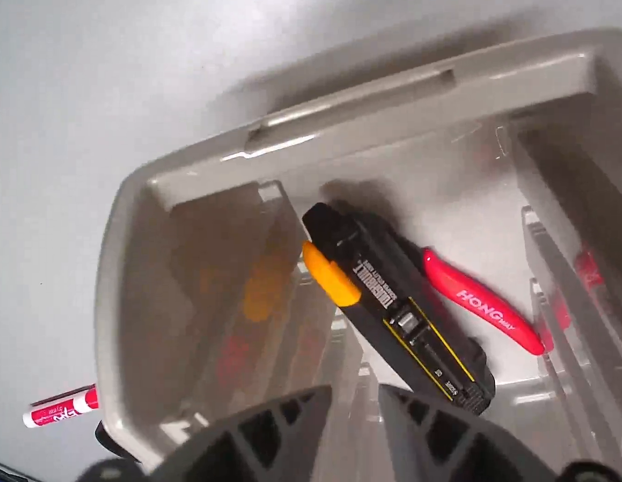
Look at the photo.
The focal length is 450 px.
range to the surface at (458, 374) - 0.21 m.
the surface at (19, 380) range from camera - 0.35 m.
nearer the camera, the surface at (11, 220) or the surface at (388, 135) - The surface at (388, 135).
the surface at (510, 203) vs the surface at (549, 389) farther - The surface at (549, 389).
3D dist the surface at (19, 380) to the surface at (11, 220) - 0.18 m.
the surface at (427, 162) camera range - 0.19 m.
